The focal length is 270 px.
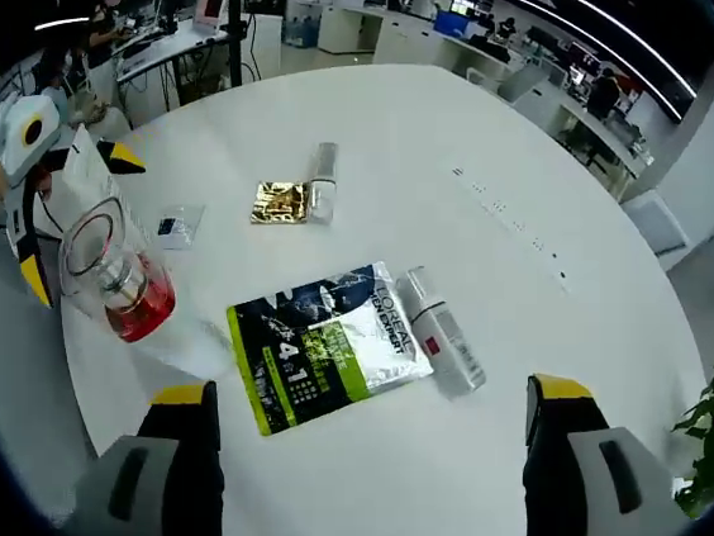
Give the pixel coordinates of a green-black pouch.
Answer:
(323, 340)

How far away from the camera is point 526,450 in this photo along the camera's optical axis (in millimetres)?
182

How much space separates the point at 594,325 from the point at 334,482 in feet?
1.279

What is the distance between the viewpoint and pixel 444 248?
295 millimetres

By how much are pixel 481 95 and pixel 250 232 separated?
0.819m

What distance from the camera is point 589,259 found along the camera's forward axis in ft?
1.119

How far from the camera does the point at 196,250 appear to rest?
250 mm

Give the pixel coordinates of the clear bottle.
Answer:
(117, 290)

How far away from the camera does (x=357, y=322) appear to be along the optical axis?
9.14 inches

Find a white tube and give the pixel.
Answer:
[442,340]

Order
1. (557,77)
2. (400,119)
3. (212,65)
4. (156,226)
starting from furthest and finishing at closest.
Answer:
(557,77), (212,65), (400,119), (156,226)

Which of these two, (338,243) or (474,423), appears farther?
(338,243)

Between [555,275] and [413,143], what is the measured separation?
0.305m

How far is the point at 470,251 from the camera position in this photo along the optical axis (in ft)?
0.983

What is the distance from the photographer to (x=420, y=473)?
0.563 feet

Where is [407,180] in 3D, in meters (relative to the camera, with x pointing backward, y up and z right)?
(-0.349, 0.120, 0.068)

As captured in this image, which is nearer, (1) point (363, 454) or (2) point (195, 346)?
(1) point (363, 454)

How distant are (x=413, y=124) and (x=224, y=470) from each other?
1.849 ft

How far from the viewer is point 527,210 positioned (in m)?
0.367

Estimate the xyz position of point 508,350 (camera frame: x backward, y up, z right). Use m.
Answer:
(-0.239, -0.087, 0.157)
